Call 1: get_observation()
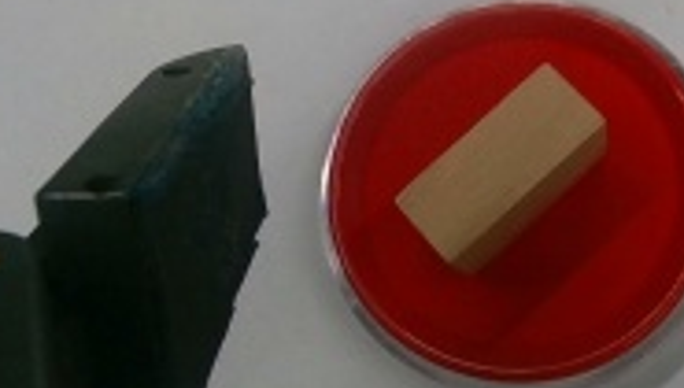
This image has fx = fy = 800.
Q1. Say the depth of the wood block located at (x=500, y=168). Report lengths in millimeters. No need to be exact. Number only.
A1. 132

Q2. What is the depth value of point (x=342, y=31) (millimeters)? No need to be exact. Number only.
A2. 187

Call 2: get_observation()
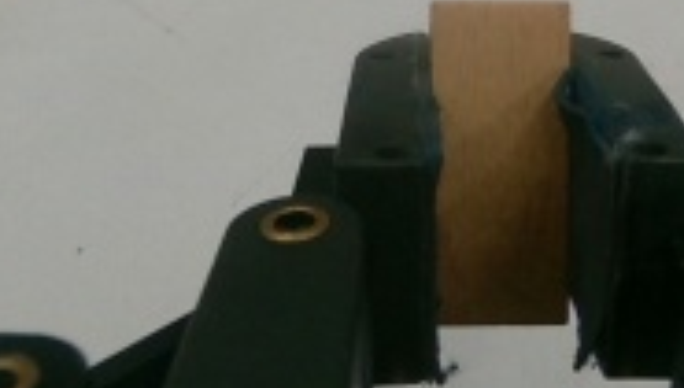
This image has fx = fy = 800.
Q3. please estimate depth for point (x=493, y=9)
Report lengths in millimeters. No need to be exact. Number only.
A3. 92

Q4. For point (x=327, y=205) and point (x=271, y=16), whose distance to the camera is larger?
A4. point (x=271, y=16)

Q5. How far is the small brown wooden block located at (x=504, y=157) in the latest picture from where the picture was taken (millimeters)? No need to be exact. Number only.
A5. 95

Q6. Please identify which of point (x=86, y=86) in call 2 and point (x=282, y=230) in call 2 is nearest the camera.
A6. point (x=282, y=230) in call 2

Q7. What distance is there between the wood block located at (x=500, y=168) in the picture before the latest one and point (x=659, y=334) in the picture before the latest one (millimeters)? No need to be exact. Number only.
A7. 44

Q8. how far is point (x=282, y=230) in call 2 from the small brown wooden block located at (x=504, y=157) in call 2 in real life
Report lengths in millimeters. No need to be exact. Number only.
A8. 32

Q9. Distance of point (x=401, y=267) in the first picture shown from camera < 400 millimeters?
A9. Yes.

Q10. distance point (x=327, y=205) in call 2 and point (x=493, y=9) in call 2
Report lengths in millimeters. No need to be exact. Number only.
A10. 33

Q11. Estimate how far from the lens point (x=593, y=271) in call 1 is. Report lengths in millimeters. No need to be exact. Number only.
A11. 146

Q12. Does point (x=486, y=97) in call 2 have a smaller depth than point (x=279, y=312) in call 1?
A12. Yes.

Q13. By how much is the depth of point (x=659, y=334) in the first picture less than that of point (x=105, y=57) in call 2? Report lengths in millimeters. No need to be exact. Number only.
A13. 181

